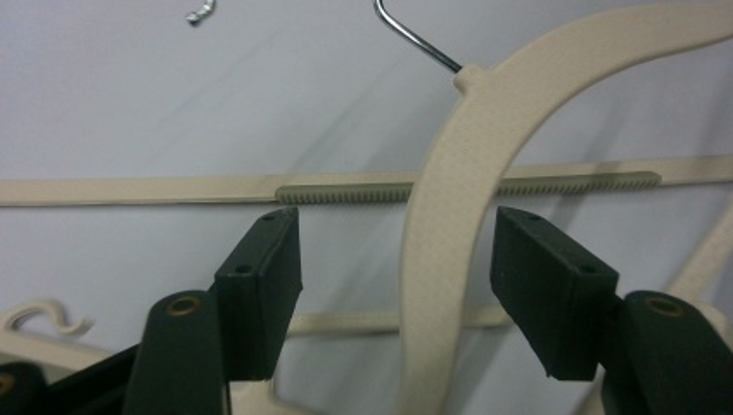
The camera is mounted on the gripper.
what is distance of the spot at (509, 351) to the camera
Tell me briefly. Estimated at 124 mm.
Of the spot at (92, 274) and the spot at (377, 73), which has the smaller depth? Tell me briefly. The spot at (92, 274), it seems.
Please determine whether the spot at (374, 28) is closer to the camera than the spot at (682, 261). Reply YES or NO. NO.
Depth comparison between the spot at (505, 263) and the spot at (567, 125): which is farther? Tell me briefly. The spot at (567, 125), I'd say.
